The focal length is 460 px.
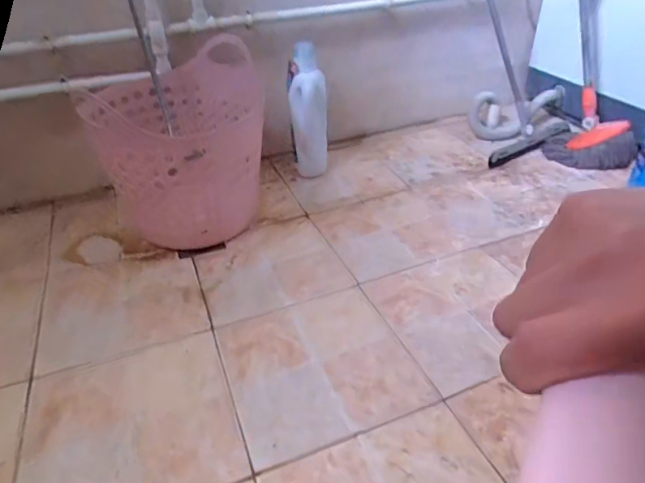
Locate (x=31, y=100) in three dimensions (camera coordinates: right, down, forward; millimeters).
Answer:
(-693, -335, 1089)

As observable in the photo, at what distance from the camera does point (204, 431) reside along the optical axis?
0.67 meters

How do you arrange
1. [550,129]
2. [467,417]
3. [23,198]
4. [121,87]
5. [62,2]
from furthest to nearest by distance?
[550,129]
[23,198]
[121,87]
[62,2]
[467,417]

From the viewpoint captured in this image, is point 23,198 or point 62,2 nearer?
point 62,2

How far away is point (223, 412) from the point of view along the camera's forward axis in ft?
2.27

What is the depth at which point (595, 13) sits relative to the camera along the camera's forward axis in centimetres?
111.6

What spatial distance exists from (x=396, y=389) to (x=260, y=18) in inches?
36.01

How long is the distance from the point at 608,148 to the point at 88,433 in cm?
130.5

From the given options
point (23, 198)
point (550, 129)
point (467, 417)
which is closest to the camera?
point (467, 417)

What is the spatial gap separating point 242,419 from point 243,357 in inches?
4.59

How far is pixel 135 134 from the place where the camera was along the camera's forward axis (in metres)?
0.83

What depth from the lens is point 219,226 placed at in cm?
102.8

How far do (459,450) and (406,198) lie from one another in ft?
2.28

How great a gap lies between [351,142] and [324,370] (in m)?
0.82

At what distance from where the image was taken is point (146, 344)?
0.81 m

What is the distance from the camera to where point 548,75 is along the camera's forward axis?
1.54 m

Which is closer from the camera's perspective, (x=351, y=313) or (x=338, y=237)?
(x=351, y=313)

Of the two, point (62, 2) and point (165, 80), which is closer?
point (62, 2)

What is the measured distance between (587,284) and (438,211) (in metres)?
1.00

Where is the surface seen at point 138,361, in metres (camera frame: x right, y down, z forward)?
(-0.313, 0.205, 0.778)

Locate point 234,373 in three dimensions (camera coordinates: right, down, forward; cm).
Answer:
(-14.6, 21.7, 75.4)

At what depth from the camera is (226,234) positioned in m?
1.05

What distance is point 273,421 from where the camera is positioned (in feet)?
2.23
